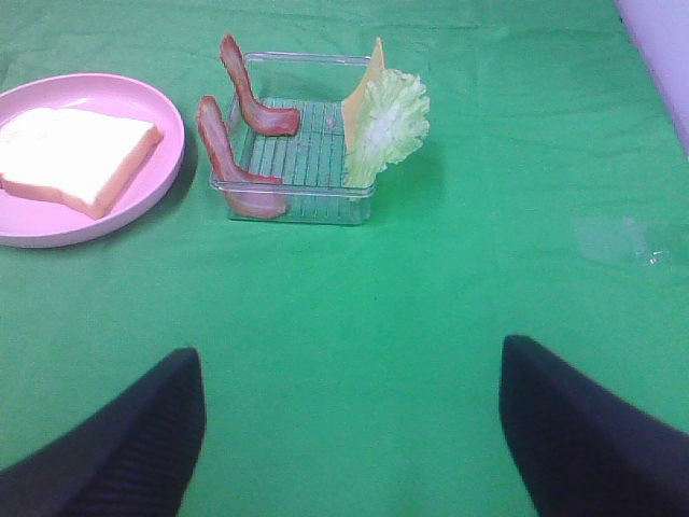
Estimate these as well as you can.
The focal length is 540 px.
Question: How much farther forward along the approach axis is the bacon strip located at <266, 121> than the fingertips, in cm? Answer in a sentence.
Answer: The bacon strip located at <266, 121> lies ahead of the gripper tips, along the gripper axis, by 43.9 cm.

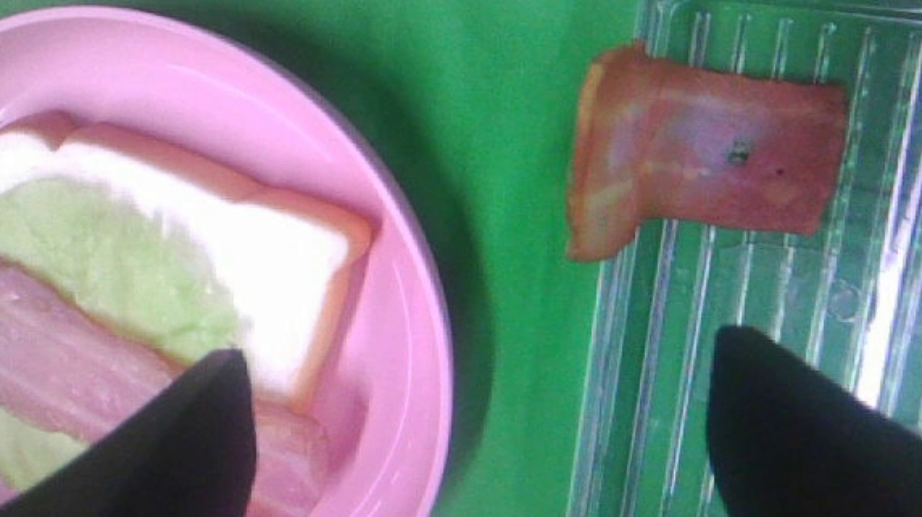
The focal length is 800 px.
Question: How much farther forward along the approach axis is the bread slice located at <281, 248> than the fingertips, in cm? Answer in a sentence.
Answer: The bread slice located at <281, 248> lies ahead of the gripper tips, along the gripper axis, by 11.4 cm.

